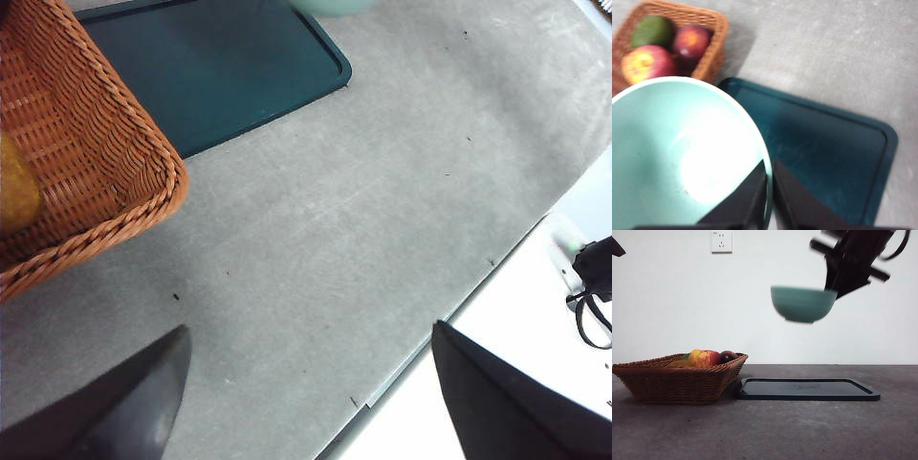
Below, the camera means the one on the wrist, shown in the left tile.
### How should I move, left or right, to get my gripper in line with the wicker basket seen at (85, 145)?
left

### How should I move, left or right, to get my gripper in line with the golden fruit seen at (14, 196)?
left

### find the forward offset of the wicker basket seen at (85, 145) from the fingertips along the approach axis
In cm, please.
about 23 cm

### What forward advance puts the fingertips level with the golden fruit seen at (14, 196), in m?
about 0.14 m

